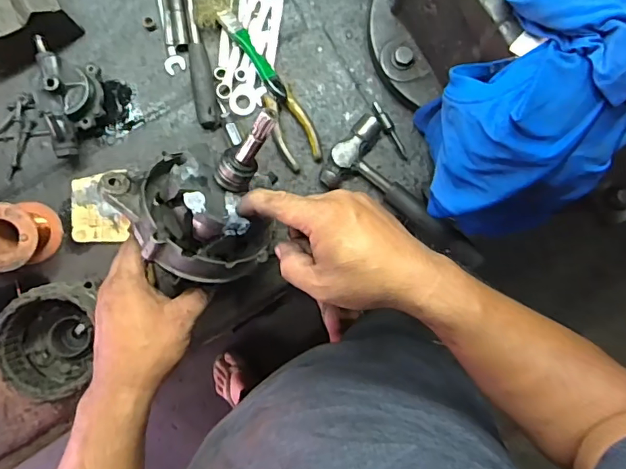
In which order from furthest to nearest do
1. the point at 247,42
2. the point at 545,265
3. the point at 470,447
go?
1. the point at 545,265
2. the point at 247,42
3. the point at 470,447

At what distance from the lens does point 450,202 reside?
490mm

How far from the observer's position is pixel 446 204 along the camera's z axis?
0.497 meters

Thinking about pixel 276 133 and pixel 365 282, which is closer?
pixel 365 282

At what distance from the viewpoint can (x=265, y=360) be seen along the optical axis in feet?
4.997

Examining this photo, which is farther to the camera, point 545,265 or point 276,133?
point 545,265

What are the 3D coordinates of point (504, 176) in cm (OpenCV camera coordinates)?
(17.0, -5.2, 41.0)

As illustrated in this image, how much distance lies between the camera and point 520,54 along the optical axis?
37.1 centimetres

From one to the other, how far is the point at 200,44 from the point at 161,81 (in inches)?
3.01

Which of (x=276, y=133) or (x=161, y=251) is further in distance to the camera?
(x=276, y=133)

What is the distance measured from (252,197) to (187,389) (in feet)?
4.127

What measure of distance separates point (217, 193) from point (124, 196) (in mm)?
83

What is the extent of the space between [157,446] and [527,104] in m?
1.468

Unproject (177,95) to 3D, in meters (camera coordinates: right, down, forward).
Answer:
(-0.185, -0.191, 0.654)

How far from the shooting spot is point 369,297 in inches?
14.45

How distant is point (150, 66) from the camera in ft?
2.159

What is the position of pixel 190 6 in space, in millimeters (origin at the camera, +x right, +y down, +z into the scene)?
(-164, -306, 632)

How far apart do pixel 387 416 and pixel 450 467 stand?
0.229ft

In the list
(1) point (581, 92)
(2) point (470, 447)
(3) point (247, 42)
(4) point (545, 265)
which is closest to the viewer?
(1) point (581, 92)

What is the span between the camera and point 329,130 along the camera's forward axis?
0.653 meters

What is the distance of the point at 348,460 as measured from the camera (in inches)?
13.40

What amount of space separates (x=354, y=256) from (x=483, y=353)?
0.135 metres

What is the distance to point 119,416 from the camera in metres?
0.417
